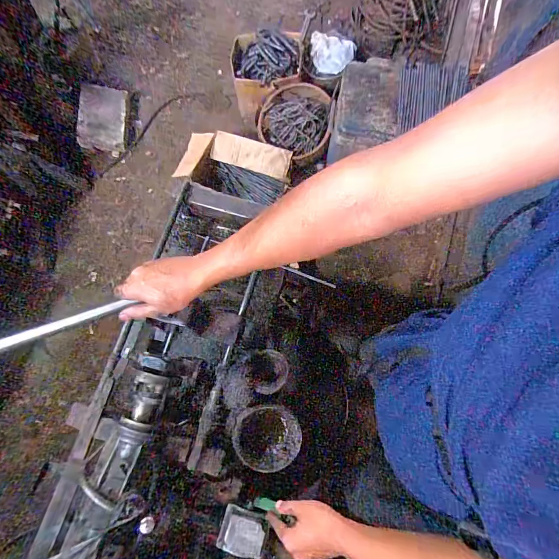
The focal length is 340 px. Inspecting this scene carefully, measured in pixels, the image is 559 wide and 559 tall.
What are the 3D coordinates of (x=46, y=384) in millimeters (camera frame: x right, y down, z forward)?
(-674, 302, 991)

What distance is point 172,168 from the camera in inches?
61.93

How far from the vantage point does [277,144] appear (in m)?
1.440

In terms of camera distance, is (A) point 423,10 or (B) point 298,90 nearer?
(B) point 298,90

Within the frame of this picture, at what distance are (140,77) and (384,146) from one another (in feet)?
6.088

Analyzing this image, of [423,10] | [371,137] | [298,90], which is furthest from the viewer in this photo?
[423,10]

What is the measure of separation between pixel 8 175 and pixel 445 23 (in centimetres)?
213.4

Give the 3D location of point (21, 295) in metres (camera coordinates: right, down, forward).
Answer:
(-0.949, 0.058, 1.263)

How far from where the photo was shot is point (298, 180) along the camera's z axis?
1488 mm

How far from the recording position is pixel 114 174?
5.083ft

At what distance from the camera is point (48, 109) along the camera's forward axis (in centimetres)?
153.9

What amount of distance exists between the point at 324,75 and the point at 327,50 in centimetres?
12.5

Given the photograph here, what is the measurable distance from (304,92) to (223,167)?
0.453 m

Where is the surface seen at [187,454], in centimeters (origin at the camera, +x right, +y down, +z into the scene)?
(-16.1, 30.6, 59.9)

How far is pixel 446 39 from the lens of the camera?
1.758 metres

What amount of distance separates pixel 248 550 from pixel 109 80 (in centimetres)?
193.3

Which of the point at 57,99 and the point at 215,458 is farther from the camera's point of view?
the point at 57,99

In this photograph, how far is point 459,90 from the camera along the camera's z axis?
1317 millimetres

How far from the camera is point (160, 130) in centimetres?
152.5

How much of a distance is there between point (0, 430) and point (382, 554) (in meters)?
0.999

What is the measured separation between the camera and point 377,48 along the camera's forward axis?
5.185 feet

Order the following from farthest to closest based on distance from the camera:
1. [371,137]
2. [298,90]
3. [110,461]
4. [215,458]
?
[298,90], [371,137], [215,458], [110,461]

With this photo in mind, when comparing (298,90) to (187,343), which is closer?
(187,343)
